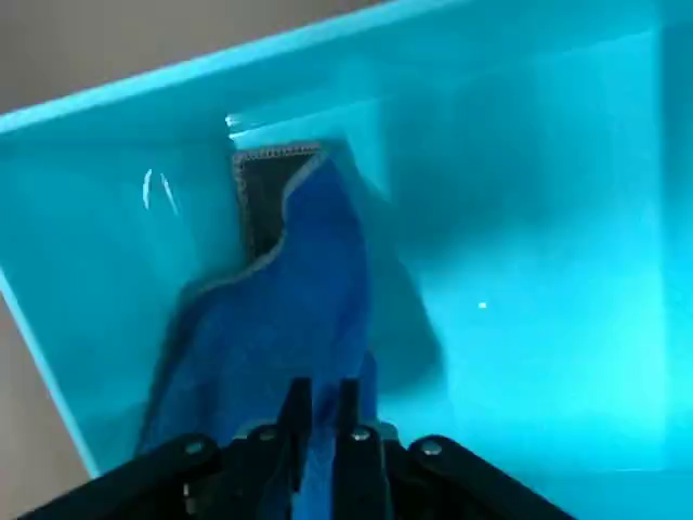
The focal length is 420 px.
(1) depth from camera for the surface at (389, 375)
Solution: 235mm
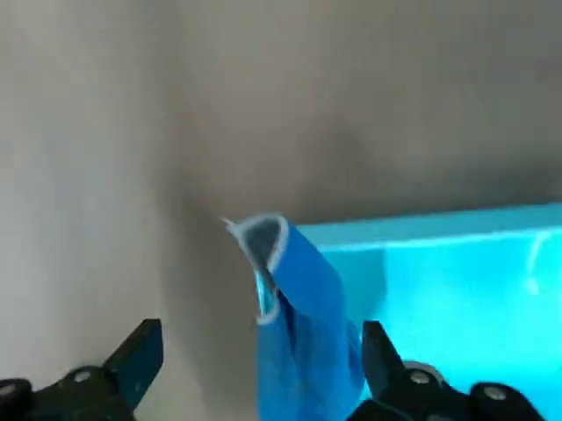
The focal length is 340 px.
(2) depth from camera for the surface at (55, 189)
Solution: 350mm
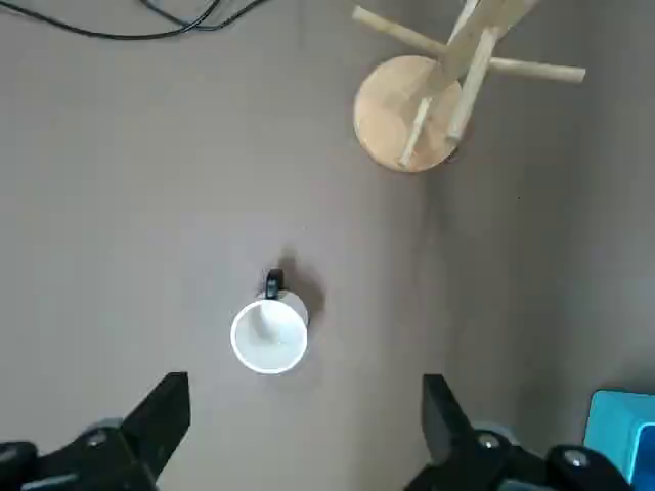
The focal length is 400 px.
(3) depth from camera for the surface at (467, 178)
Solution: 551mm
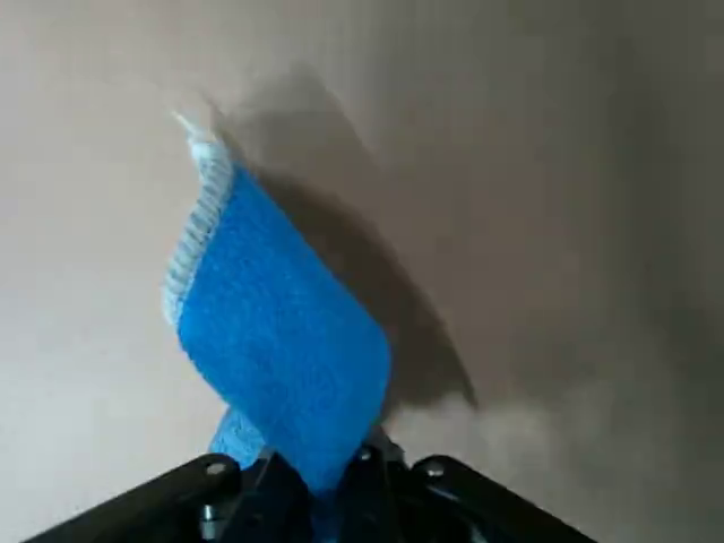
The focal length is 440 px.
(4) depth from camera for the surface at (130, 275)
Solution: 168mm
